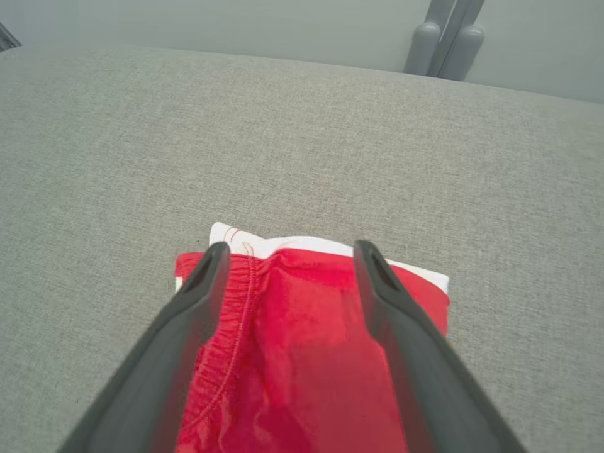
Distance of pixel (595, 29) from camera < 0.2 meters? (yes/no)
no
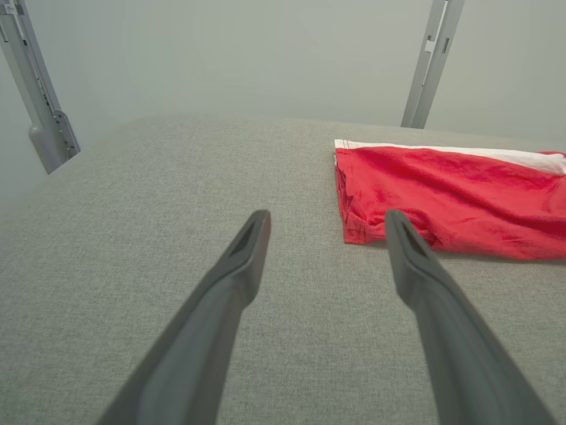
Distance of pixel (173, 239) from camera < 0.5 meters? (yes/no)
yes
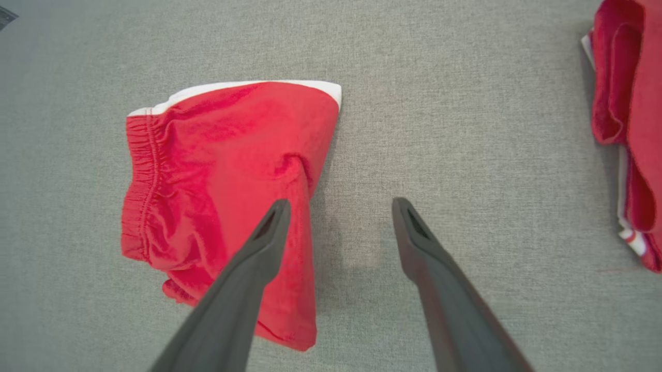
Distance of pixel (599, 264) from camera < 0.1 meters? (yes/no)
no
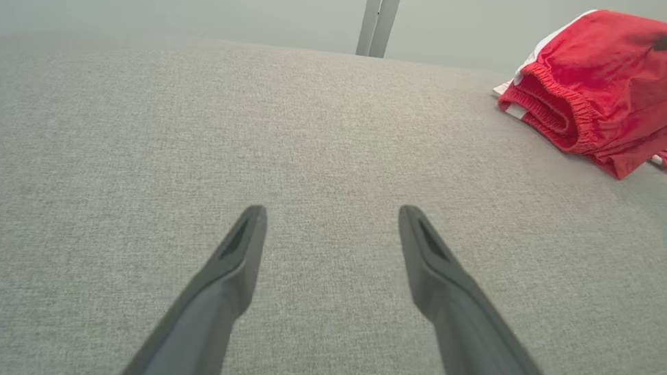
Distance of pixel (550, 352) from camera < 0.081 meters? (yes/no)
no
